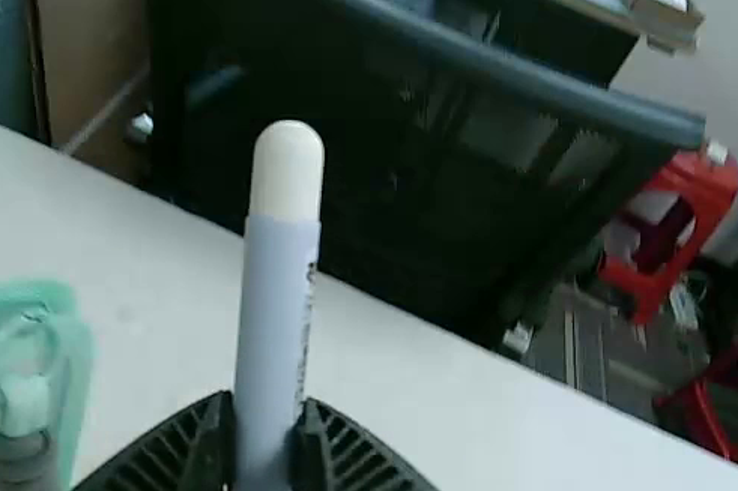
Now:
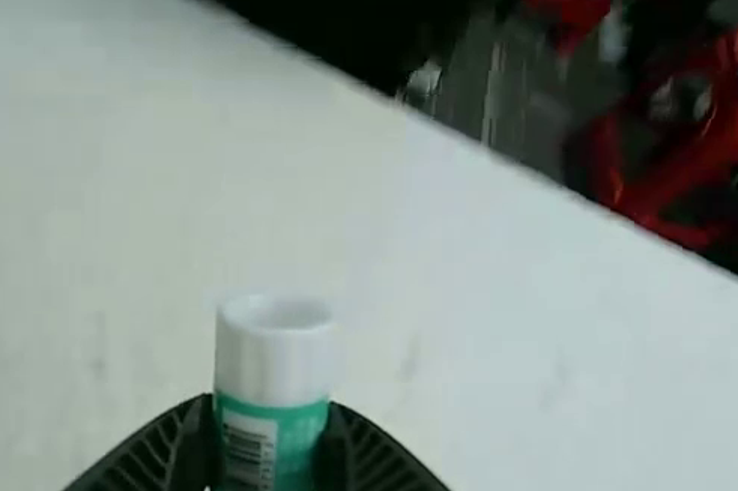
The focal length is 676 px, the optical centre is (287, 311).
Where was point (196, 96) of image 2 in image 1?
[317, 348]
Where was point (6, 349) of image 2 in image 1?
out of view
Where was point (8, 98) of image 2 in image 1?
[157, 349]
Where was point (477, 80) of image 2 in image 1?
[554, 344]
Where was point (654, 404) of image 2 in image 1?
out of view
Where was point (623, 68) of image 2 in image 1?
[700, 333]
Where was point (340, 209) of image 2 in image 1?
[458, 453]
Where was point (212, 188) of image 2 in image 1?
hidden
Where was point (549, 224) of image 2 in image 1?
[675, 475]
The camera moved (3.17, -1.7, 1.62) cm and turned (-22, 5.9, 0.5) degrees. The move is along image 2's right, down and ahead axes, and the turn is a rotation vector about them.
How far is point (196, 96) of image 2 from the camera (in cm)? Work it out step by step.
In image 1: (317, 348)
Lens distortion: small
Without the rotation = (317, 348) rotated by (22, -5.9, -0.5) degrees = (245, 80)
Shift in x = 245 - 196 = 49 px
Pixels from centre = 245 - 287 = -42 px
Depth = (focal length * move right - pixels from centre * move ahead) / shift = (676 * 3.17 - (-42) * 1.62) / 49 = (2142.92 - (-68.04)) / 49 = 2210.96 / 49 = 45.1 cm
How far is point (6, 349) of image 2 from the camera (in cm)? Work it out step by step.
In image 1: out of view, so can't triangulate
Depth by eye ~ 34.5 cm
